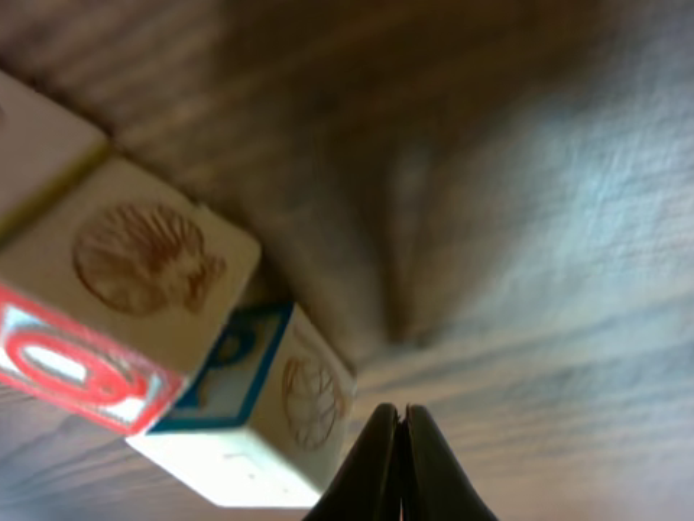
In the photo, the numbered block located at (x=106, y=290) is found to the left of the gripper.
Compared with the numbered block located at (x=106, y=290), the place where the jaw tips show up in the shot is lower.
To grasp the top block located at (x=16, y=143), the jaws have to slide left.
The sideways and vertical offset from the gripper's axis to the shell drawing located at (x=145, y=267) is 39 millimeters to the left and 40 millimeters up.
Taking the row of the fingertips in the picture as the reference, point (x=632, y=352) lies above it.
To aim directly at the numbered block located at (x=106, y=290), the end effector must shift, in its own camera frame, up.
